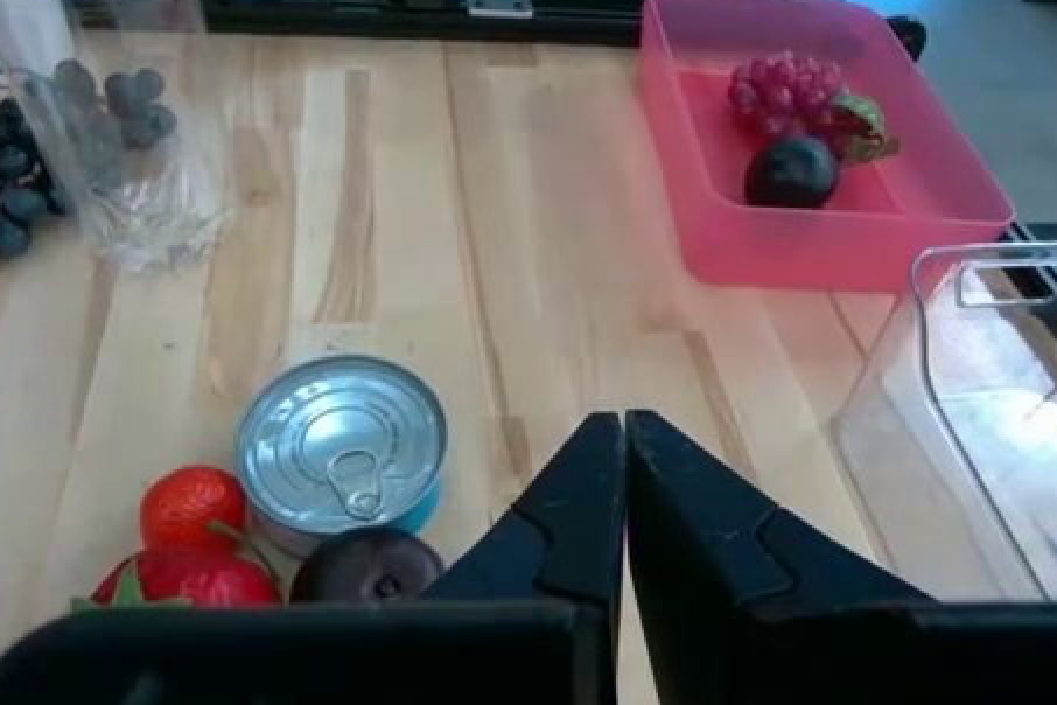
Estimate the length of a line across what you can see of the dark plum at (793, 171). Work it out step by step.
Physical size ≈ 5.1 cm
Opposite edges: (750, 171), (836, 171)
Apparent size = 836 − 750 = 86 px
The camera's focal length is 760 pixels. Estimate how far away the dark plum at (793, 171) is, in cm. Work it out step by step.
Depth = focal length × physical size / apparent size = 760 × 5.1 / 86 = 45.1 cm
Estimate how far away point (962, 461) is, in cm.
39.4
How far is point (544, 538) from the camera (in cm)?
6.9
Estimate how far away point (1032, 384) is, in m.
0.44
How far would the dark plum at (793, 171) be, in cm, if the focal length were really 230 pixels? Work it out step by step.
Depth = focal length × physical size / apparent size = 230 × 5.1 / 86 = 13.6 cm
